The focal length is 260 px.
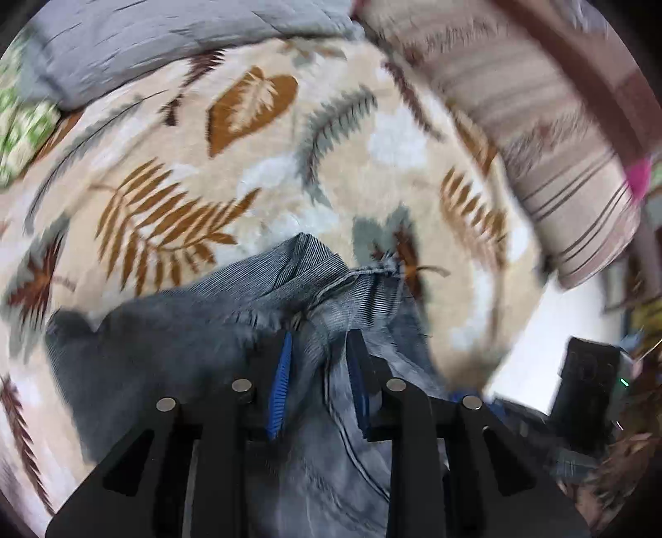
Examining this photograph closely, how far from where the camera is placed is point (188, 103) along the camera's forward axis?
0.754 ft

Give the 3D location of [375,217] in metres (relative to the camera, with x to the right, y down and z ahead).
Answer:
(0.056, -0.052, 0.239)

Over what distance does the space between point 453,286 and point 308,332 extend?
0.167 meters

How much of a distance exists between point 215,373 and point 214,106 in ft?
0.929

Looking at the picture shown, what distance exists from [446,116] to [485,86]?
0.339 feet

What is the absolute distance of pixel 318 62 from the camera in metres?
0.312

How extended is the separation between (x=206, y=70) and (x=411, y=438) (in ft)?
1.409

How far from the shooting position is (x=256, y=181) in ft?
0.724

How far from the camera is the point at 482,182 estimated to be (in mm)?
295

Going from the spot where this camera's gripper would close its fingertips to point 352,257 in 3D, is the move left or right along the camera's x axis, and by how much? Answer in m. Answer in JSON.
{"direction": "right", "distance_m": 0.030}

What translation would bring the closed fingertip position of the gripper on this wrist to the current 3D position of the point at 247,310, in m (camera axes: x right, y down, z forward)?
(-0.049, -0.007, 0.040)

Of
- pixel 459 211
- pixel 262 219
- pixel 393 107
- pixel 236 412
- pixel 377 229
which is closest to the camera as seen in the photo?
pixel 236 412

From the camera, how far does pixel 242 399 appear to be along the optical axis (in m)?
0.069

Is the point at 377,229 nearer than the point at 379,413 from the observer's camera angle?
No

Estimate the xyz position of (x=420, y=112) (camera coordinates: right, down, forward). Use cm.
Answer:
(15.9, -24.7, 31.9)

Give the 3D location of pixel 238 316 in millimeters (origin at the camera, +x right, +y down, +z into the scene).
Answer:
(-55, 32, 169)

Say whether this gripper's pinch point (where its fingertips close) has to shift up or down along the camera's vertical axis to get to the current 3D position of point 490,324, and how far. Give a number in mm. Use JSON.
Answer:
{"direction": "down", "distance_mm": 26}

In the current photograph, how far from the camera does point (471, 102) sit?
30.0 centimetres

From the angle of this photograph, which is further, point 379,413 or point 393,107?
point 393,107

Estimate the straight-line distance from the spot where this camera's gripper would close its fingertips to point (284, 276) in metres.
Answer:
0.066

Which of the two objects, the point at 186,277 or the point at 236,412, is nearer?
the point at 236,412

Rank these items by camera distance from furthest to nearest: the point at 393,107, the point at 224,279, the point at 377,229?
the point at 393,107, the point at 377,229, the point at 224,279

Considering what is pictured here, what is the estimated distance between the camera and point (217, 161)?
0.222 m

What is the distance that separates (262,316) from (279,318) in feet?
0.039

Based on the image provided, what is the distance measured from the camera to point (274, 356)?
9.4cm

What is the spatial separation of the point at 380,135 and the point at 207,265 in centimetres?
25.4

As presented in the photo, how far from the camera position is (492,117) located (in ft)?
0.942
